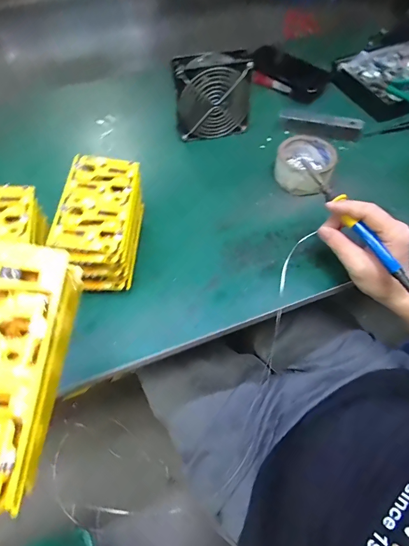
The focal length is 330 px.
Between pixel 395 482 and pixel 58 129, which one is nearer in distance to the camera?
pixel 395 482

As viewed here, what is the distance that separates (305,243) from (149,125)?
4.287 ft

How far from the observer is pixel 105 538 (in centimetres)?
85.9

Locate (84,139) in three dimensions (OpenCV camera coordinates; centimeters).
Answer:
(-56.6, -63.2, 154.8)

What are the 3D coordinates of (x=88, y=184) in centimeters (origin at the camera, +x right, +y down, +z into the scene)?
(-14.0, -10.7, 39.6)

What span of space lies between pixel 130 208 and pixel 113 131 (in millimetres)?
1349

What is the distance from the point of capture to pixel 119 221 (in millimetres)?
374

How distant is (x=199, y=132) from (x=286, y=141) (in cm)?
15.1

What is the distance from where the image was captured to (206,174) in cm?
73.8

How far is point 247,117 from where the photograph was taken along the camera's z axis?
1.868 ft

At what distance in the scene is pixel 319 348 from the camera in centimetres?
55.4

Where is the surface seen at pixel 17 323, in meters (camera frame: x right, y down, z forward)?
(-0.111, 0.030, 0.194)

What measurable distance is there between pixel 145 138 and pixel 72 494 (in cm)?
141.0

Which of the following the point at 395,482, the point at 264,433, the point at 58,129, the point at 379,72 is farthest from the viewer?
the point at 58,129

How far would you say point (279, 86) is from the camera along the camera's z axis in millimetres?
642

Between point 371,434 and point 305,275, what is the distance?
0.20 metres

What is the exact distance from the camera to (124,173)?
0.41m

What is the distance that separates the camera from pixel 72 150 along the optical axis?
5.095ft

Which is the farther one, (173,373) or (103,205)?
(173,373)

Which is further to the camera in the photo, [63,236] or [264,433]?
[264,433]

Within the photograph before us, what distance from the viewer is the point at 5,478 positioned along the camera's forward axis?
0.17 m

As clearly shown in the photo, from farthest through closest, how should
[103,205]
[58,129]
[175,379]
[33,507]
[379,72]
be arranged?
[58,129]
[33,507]
[379,72]
[175,379]
[103,205]

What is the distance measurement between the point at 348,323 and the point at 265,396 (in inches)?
7.38
